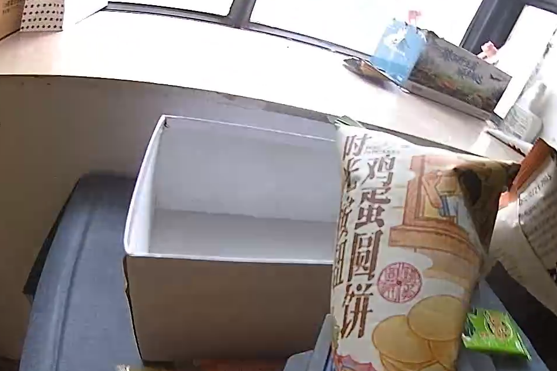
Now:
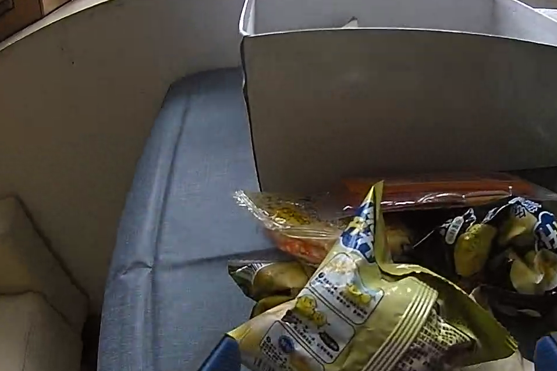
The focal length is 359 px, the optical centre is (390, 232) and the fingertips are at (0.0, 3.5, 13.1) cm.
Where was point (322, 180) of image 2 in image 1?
[199, 358]
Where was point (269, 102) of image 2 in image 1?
[149, 303]
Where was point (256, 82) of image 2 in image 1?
[137, 288]
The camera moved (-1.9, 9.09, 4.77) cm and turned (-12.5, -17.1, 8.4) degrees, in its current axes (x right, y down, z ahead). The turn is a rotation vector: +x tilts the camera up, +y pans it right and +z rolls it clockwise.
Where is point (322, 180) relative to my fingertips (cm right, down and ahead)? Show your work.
Same point in image 1: (199, 358)
Lens distortion: too large to triangulate
Estimated depth ≈ 24.3 cm
Right of the camera = (x - centre x) · depth / focal length = (322 - 390) · 24.3 / 359 = -4.6 cm
Down from the camera = (y - centre y) · depth / focal length = (180 - 232) · 24.3 / 359 = -3.5 cm
Offset = (right, down, depth) - fingertips = (-4.6, -3.5, 24.3) - (0.0, 3.5, 13.1) = (-4.6, -7.0, 11.2) cm
Between the fingers? no
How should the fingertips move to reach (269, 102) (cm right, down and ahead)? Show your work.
Same point in image 1: (149, 303)
Lens distortion: too large to triangulate
Estimated depth ≈ 18.6 cm
Right of the camera ≈ -6.9 cm
Down from the camera ≈ -7.4 cm
Offset = (right, down, depth) - fingertips = (-6.9, -7.4, 18.6) - (0.0, 3.5, 13.1) = (-6.9, -10.9, 5.5) cm
Between the fingers? no
